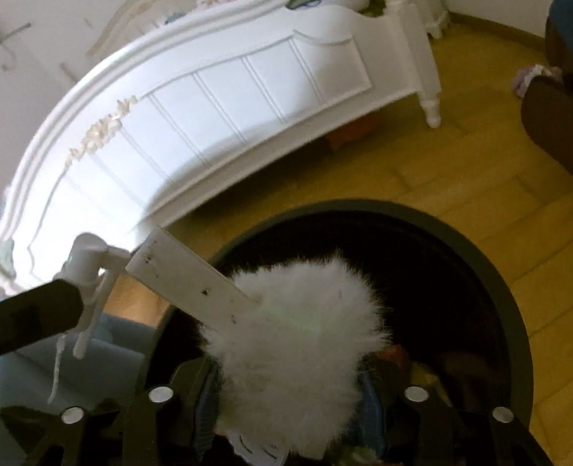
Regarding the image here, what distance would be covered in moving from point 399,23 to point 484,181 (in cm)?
50.0

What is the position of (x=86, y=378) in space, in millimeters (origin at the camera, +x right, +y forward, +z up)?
(-193, 220, -133)

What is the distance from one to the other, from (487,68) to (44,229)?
6.429 ft

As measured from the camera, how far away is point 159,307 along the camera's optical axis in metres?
1.024

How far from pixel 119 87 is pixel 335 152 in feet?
2.453

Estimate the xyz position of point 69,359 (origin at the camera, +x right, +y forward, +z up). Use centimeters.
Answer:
(-21.2, 22.2, -11.6)

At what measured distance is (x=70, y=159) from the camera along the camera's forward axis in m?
0.754

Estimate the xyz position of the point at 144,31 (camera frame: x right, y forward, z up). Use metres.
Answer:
(-1.211, 2.014, 1.792)

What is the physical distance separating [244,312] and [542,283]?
67.4 centimetres

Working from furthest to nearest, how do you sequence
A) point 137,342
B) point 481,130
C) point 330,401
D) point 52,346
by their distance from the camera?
point 481,130 → point 137,342 → point 52,346 → point 330,401

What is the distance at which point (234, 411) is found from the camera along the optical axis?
0.082m

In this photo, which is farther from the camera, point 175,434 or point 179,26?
point 179,26

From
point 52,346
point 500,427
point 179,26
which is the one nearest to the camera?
point 500,427

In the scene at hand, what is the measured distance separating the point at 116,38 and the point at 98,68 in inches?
85.14

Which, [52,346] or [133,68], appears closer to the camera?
[52,346]

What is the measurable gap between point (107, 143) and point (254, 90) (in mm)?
457

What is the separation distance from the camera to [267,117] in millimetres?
853

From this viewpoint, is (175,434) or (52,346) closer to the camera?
(175,434)

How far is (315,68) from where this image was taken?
0.773 meters

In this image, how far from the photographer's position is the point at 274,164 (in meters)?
1.204

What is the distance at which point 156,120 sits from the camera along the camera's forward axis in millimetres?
775

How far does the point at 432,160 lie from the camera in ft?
2.729

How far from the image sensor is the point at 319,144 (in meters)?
1.143
